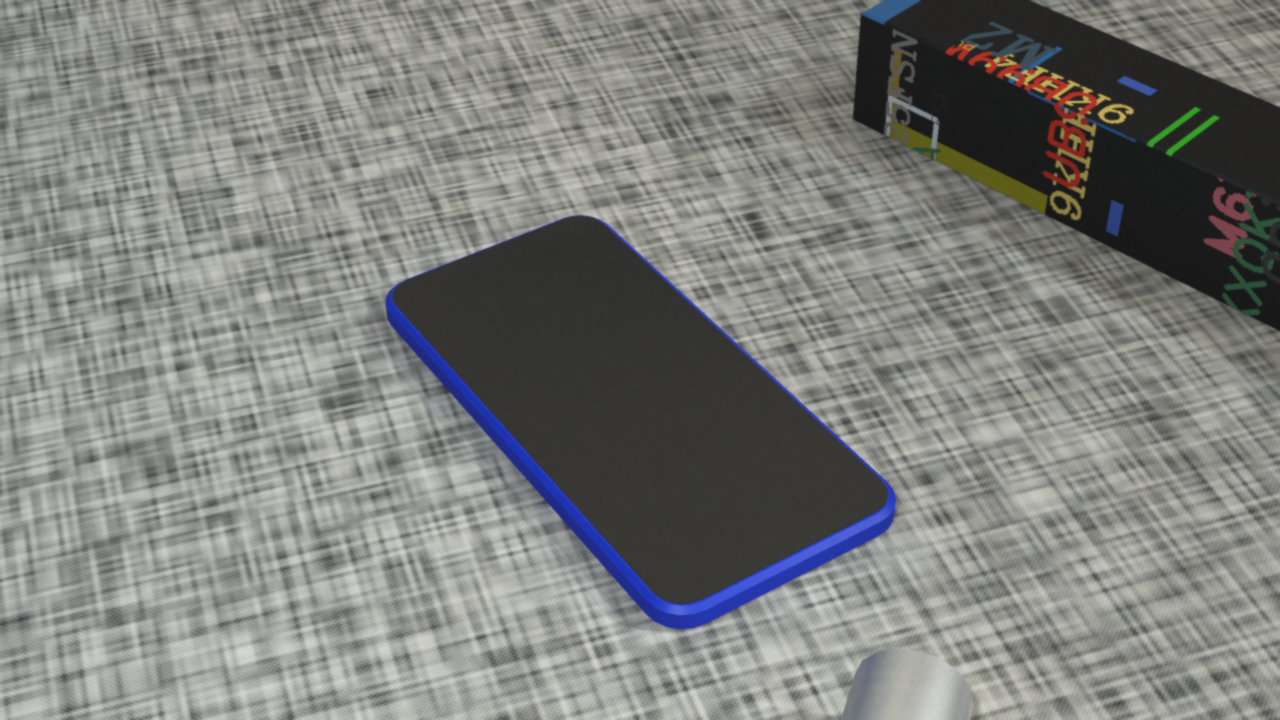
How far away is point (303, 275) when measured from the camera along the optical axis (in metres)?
0.57

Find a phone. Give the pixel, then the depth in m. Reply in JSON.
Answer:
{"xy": [640, 420], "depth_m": 0.508}

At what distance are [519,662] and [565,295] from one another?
0.13m

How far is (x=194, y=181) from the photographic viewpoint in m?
0.61

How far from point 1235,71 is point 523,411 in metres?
0.29

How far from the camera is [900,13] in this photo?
601 millimetres

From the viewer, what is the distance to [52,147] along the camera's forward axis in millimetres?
620

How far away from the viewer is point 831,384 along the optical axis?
1.741 feet

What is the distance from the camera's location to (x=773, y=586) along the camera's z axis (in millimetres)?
471

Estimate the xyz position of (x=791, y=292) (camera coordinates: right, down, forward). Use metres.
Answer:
(0.044, -0.020, 0.561)

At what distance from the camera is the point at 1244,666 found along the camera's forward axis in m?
0.45

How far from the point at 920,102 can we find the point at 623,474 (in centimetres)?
18.0

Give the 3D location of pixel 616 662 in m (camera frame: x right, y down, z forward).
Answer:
(-0.006, 0.071, 0.456)

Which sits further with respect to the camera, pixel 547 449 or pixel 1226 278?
pixel 1226 278

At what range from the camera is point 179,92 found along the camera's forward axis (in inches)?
25.37

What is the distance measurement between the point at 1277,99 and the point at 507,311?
0.895 feet

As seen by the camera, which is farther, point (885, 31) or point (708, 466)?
point (885, 31)

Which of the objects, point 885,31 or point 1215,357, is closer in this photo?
point 1215,357
